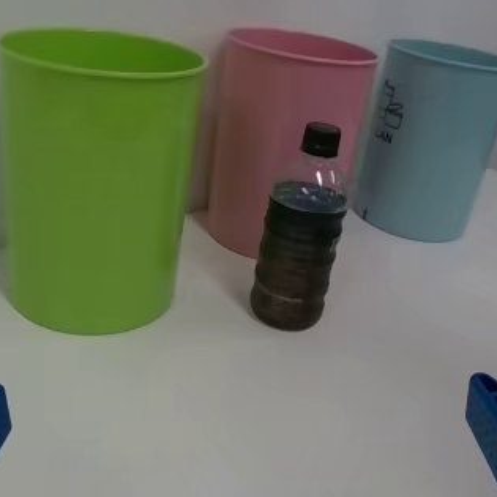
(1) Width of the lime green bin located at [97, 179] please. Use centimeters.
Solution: 13.7 cm.
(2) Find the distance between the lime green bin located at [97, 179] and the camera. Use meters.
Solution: 0.432 m.
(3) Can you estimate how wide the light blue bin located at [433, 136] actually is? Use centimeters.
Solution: 14.4 cm.
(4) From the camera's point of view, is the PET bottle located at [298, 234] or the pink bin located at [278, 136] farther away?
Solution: The pink bin.
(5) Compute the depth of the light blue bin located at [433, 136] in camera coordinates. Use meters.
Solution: 0.675 m.
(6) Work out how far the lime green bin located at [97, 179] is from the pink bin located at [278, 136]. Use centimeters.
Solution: 20.0 cm.
